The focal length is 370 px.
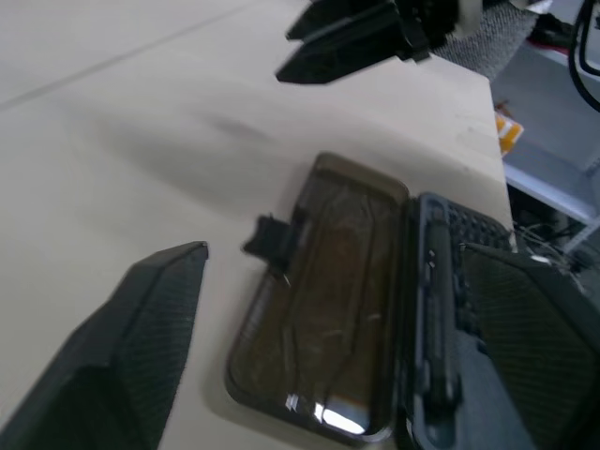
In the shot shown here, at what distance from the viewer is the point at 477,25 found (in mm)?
202

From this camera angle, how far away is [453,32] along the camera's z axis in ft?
0.686

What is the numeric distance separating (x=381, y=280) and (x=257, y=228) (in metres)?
0.082

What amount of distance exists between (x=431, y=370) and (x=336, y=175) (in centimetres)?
16.0

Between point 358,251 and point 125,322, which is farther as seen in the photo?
point 358,251

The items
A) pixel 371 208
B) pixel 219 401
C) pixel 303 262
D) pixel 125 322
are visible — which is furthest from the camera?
pixel 371 208

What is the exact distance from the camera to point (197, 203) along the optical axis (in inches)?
8.87

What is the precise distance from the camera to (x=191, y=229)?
212 millimetres

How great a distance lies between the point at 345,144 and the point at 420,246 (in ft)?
0.425

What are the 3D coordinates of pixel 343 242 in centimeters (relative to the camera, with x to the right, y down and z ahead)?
(2.8, 1.0, 24.0)

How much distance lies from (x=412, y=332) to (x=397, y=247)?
73 mm

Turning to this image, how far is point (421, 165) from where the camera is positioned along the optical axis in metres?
0.351

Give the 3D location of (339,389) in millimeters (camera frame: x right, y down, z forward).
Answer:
(19, 78, 176)

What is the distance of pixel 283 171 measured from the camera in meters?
0.275

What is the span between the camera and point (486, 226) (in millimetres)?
286

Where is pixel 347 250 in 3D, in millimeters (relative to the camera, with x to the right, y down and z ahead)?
(30, 15, 235)

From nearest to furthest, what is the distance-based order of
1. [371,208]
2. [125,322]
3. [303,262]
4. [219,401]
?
[125,322]
[219,401]
[303,262]
[371,208]

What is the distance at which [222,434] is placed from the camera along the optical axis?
15.0cm

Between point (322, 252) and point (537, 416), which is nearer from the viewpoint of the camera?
point (537, 416)

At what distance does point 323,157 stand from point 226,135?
7.9 centimetres

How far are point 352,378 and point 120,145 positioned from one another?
201mm

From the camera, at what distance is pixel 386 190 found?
11.75 inches

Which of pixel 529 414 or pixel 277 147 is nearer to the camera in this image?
pixel 529 414
